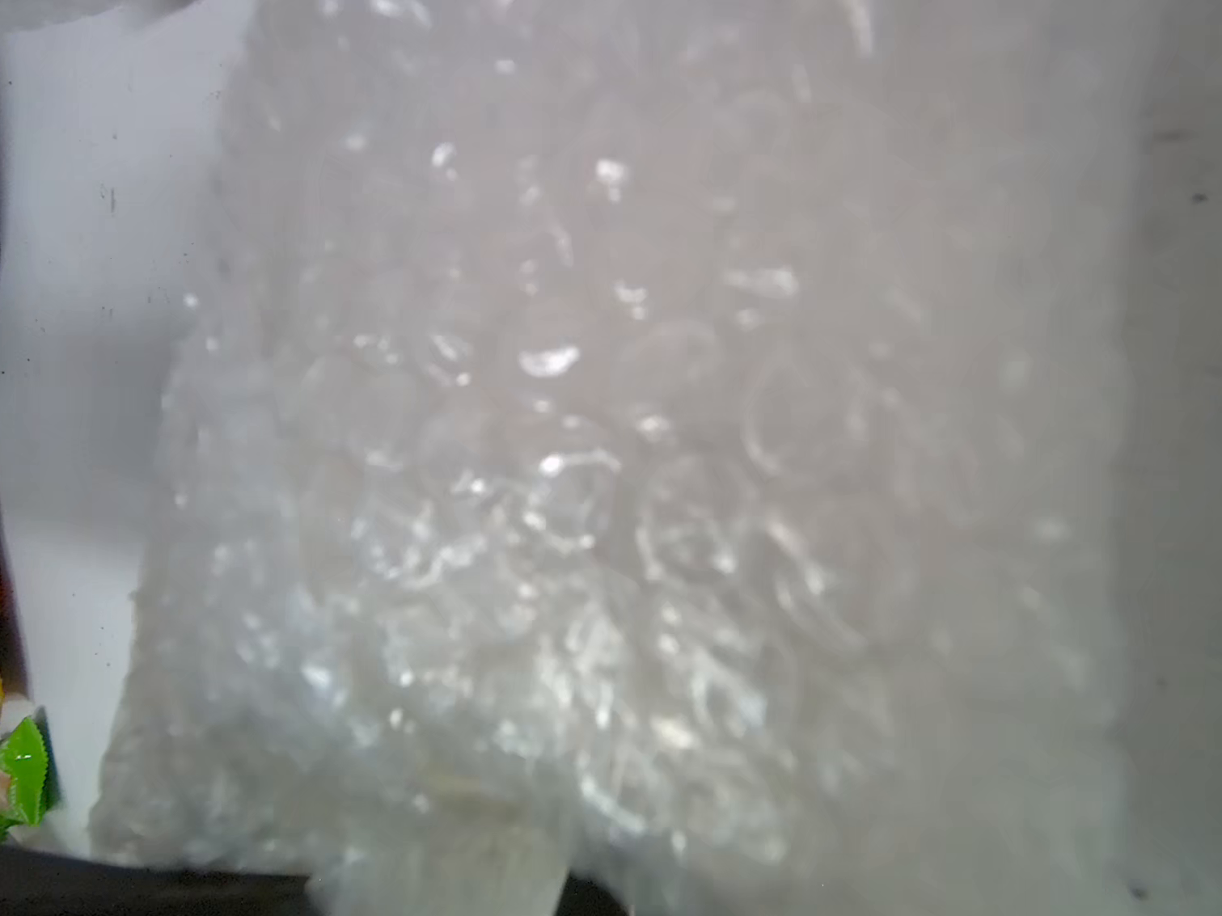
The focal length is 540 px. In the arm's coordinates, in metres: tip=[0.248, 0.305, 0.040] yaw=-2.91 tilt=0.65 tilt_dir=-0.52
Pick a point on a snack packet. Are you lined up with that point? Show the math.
Snack packet: at (13, 761)
Going straight down, the gripper lands at: (696, 723)
Gap right in the picture ≈ -0.388 m
Gap up in the picture ≈ -0.100 m
Picture right, in the arm's axes = (cos(yaw), sin(yaw)) = (cos(-2.91), sin(-2.91)) = (-0.973, -0.230)
Picture up, in the arm's axes = (-sin(yaw), cos(yaw)) = (0.230, -0.973)
Move = gap right · picture right + gap up · picture up = -0.388 · (-0.973, -0.230) + (-0.100) · (0.230, -0.973) = (0.355, 0.187) m
Goal = tip + move = (0.248, 0.305) + (0.355, 0.187) = (0.603, 0.492) m
Distance to move = √(0.355² + 0.187²) = 0.401 m
Lined up (within 0.02 m)? 0.401 ≥ 0.02, so no
